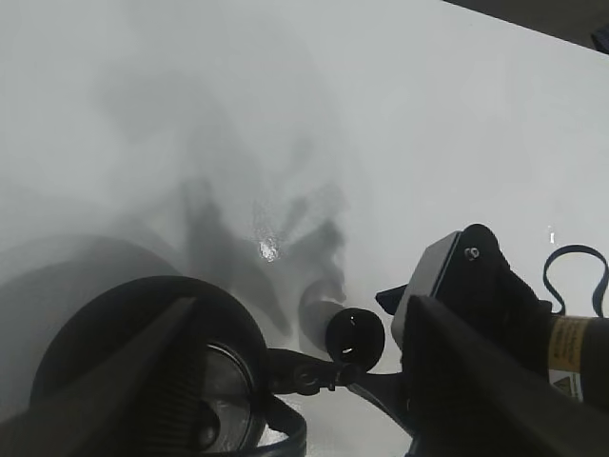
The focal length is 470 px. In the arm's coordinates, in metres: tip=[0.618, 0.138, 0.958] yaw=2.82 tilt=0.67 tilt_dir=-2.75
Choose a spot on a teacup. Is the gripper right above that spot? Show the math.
Teacup: pixel (355, 336)
Spot straight below the gripper: (118, 269)
Offset right in the image: about 0.180 m
Offset up in the image: about -0.058 m
Image right, in the arm's axes = (cos(yaw), sin(yaw)) = (cos(2.82), sin(2.82)) = (-0.949, 0.316)
Image up, in the arm's axes = (-sin(yaw), cos(yaw)) = (-0.316, -0.949)
Move = offset right * image right + offset up * image up = 0.180 * (-0.949, 0.316) + (-0.058) * (-0.316, -0.949) = (-0.152, 0.112) m
Target = tip + move = (0.618, 0.138) + (-0.152, 0.112) = (0.466, 0.250) m
Distance to move = sqrt((-0.152)^2 + 0.112^2) = 0.189 m
Lined up (within 0.02 m)? 0.189 >= 0.02, so no
